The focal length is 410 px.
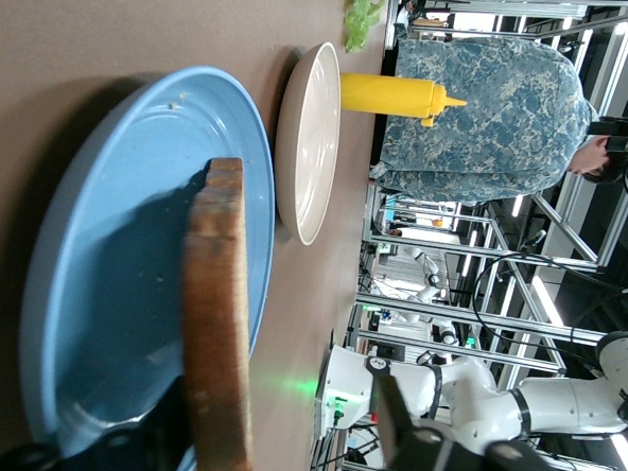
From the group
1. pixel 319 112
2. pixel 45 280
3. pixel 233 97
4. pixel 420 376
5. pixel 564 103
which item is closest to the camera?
pixel 45 280

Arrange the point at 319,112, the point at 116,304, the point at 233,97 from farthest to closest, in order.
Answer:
the point at 319,112 > the point at 233,97 > the point at 116,304

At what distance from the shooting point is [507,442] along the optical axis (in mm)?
105

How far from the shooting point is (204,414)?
129 millimetres

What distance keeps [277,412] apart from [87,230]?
0.45 metres

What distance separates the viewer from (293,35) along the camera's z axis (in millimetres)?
365

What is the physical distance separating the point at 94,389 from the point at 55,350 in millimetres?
33

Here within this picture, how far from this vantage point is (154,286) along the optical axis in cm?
19.7

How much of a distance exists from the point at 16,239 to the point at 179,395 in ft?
0.24

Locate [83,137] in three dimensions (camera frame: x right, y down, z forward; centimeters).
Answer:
(-8.4, -3.6, 14.8)

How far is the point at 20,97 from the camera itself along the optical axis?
0.411ft

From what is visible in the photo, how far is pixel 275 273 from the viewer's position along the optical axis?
1.412 feet

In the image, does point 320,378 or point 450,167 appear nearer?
point 320,378

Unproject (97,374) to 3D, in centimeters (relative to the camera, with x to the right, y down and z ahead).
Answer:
(-8.8, 5.6, 16.4)

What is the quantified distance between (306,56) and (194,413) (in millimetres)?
315

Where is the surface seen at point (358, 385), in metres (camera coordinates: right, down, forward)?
(0.100, 0.342, 0.935)

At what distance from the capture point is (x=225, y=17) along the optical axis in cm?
24.4

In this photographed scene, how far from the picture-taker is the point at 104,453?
0.345 ft

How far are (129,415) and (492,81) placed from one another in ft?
4.58

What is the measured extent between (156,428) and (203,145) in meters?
0.15

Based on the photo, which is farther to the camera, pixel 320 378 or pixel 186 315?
pixel 320 378

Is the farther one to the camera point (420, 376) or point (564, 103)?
point (564, 103)

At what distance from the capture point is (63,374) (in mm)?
145
